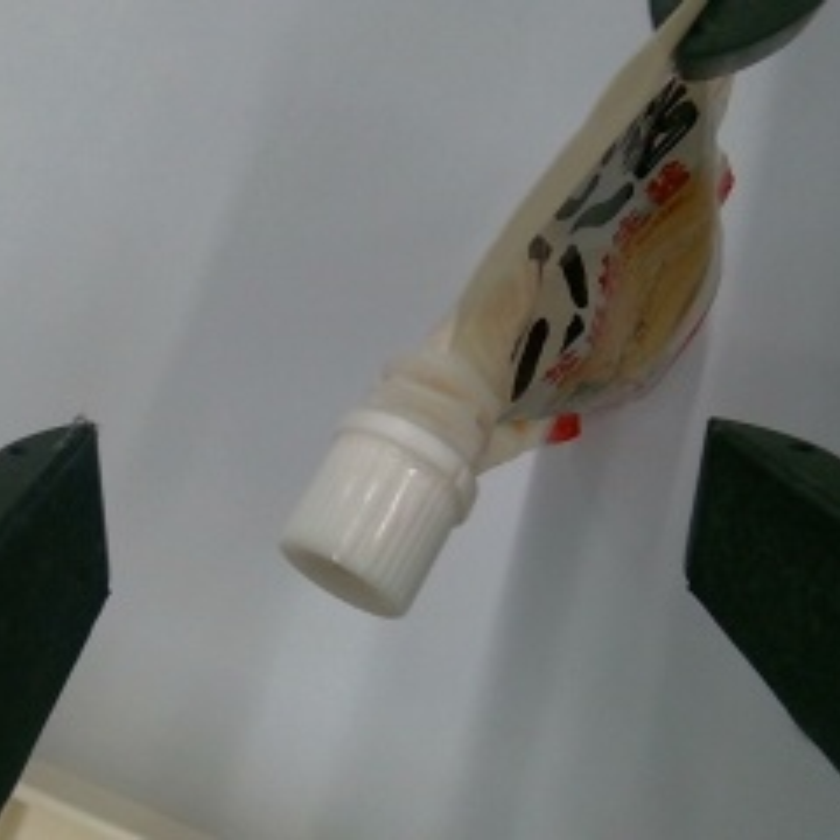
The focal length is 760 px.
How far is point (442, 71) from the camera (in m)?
0.271
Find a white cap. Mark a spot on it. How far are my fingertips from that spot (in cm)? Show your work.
Where the fingertips would meet: at (380, 470), depth ≈ 11.4 cm
White cap: at (390, 498), depth ≈ 8.4 cm
Ahead = object depth - fingertip depth = 8.4 - 11.4 = -3.0 cm
Right of the fingertips ≈ -0.1 cm
Down from the fingertips ≈ 0.1 cm
Total distance = √(ahead² + right² + down²) = √((-3.0)² + (-0.1)² + 0.1²) = 3.0 cm
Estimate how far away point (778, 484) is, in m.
0.082
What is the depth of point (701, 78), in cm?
8.6
